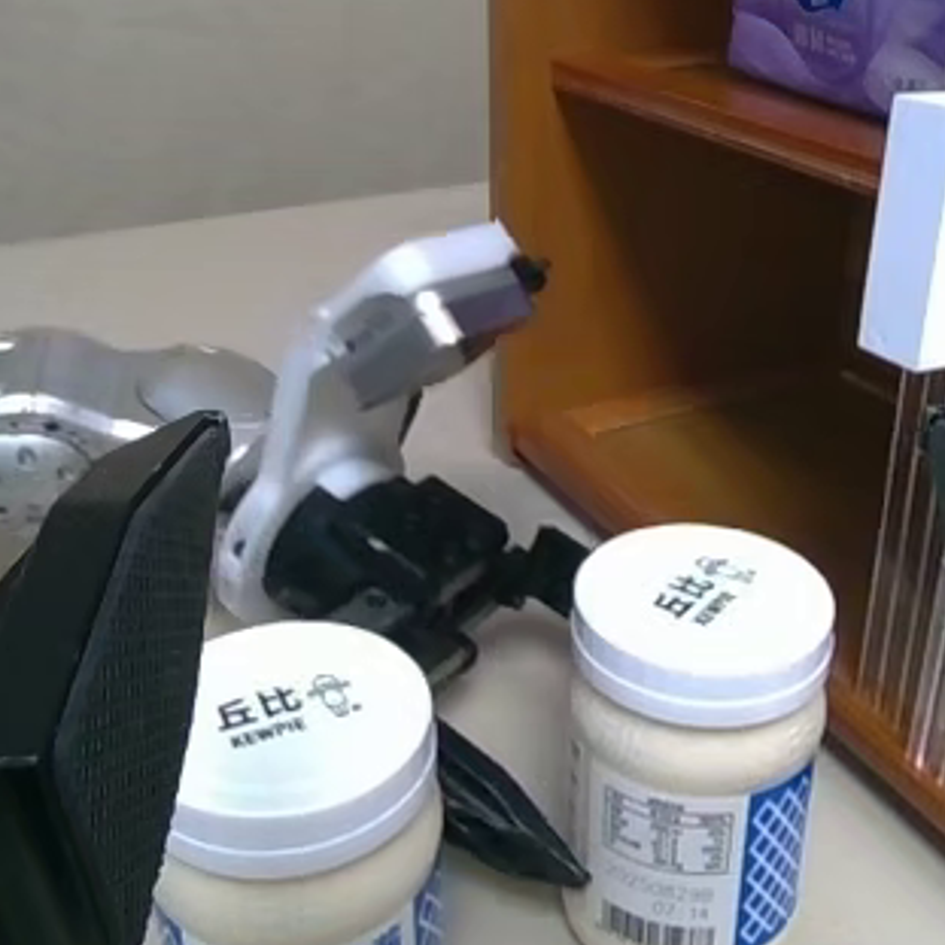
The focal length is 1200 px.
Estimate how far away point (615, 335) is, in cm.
43.0
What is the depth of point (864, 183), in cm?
27.2
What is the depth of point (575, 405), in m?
0.434
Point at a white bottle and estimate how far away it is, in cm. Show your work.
Pixel: (700, 618)
Edges: (574, 747), (817, 754)
Apparent size = √((817 − 574)² + (754 − 747)²) = 243 px
Physical size ≈ 4.6 cm
Depth = focal length × physical size ÷ apparent size = 1200 × 4.6 ÷ 243 = 22.7 cm
